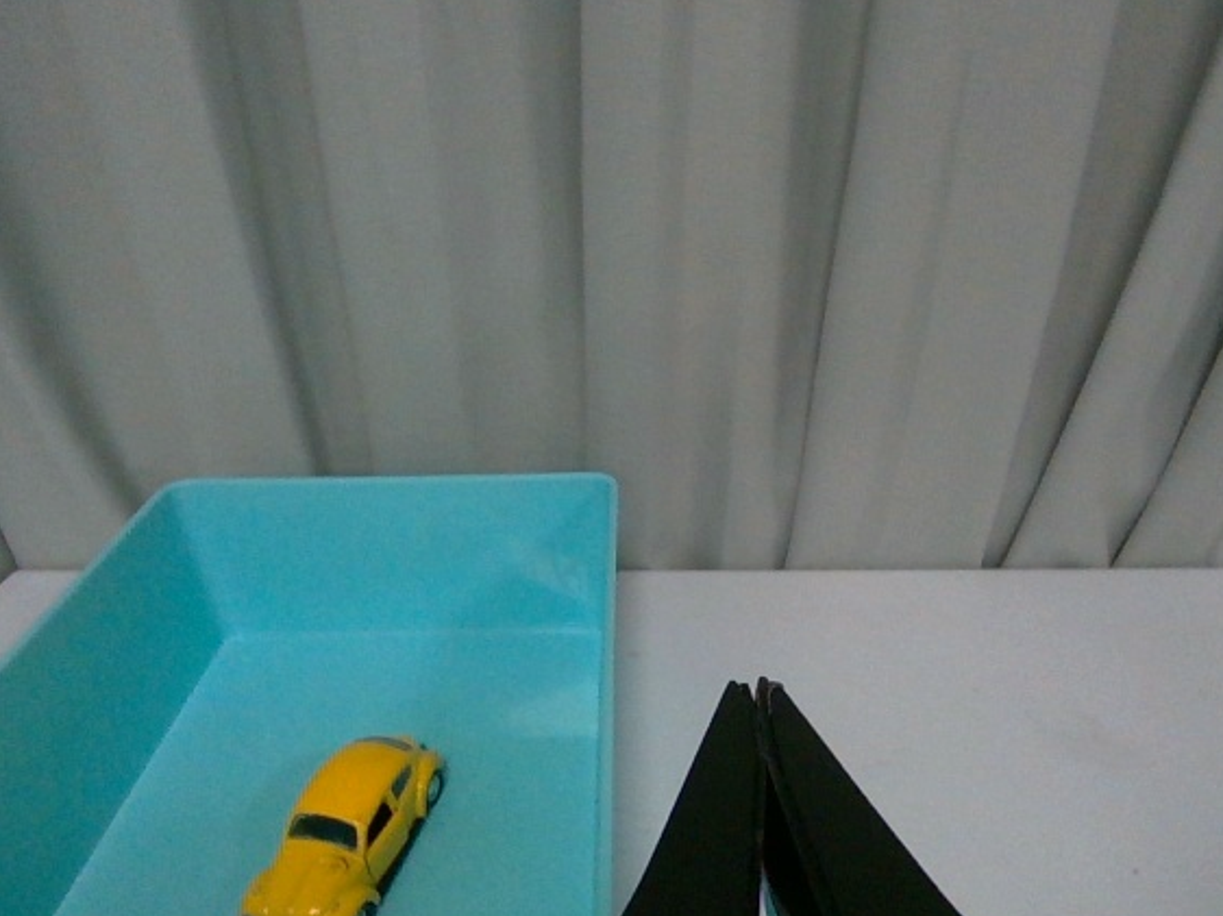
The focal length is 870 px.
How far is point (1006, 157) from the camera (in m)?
0.42
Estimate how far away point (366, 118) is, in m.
0.40
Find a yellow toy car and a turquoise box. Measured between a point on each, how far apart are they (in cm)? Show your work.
Yellow toy car: pixel (307, 910), depth ≈ 32.6 cm
Turquoise box: pixel (264, 623), depth ≈ 50.2 cm
Gap in the image plane ≈ 12.8 cm
Depth gap = 50.2 - 32.6 = 17.6 cm
Straight-line distance = sqrt(gap in the image plane^2 + depth gap^2) = sqrt(12.8^2 + 17.6^2) = 21.8 cm
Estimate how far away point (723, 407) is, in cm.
49.6
